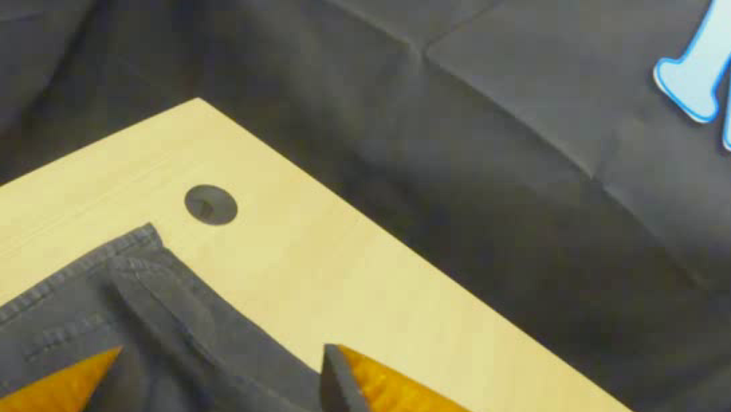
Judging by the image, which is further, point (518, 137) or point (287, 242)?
point (518, 137)

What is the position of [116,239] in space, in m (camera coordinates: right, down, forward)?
(-0.223, 0.038, 0.340)

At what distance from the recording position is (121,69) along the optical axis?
36.75 inches

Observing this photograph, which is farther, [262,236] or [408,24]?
[408,24]

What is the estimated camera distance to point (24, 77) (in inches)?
28.23

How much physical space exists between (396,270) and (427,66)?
348 millimetres

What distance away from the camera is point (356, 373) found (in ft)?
0.416

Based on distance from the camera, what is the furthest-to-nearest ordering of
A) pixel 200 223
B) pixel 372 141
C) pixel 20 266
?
pixel 372 141, pixel 200 223, pixel 20 266

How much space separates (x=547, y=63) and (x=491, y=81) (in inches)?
3.72

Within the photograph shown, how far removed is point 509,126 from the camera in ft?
2.019

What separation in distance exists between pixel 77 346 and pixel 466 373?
0.404 meters

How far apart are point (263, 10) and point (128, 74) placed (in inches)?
18.96

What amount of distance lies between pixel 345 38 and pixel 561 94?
0.364 metres

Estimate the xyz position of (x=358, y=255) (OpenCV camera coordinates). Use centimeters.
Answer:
(-0.6, 6.8, 51.9)

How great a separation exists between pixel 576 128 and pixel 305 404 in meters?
0.534

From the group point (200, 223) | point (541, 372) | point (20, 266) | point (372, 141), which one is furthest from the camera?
point (372, 141)

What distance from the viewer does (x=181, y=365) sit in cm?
29.1

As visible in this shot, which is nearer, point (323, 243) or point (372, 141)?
point (323, 243)

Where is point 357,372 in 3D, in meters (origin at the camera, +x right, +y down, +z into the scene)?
(0.001, 0.059, 0.128)

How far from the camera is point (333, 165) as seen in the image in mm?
771

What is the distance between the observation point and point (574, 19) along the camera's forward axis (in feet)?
1.674

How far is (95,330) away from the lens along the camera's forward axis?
272 millimetres

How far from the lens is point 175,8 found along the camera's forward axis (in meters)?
0.791
